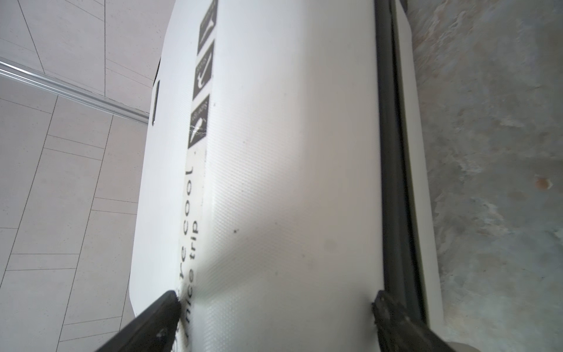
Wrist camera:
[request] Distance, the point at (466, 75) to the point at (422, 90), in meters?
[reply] 0.036 meters
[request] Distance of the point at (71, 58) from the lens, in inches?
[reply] 19.9 inches
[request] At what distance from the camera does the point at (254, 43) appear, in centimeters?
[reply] 8.2 centimeters
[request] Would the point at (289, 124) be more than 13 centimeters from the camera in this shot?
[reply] no
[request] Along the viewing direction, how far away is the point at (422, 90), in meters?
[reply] 0.226 meters
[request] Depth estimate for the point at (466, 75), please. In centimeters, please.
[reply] 19.8 centimeters
